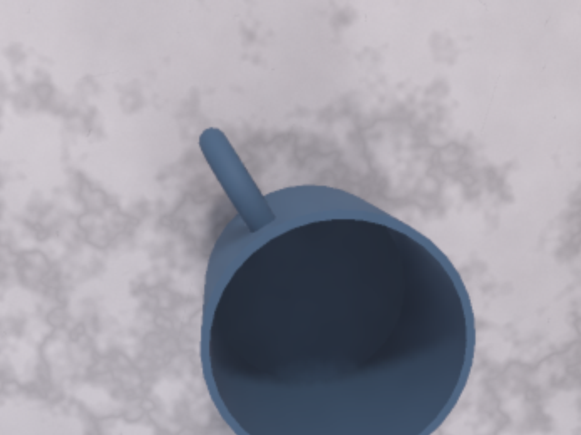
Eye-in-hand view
What is the depth value of the mug located at x=329, y=325?
Options: 302 mm | 141 mm
-> 302 mm
I'd like the distance from the camera to pixel x=51, y=119.
Options: 281 mm | 683 mm | 438 mm | 180 mm
-> 281 mm
Estimate the distance from the camera to pixel x=71, y=313.
Options: 293 mm | 35 mm | 71 mm | 145 mm
-> 293 mm
How far does pixel x=97, y=308 lie from the point of view of this shot?
Options: 294 mm | 147 mm | 37 mm | 73 mm
-> 294 mm
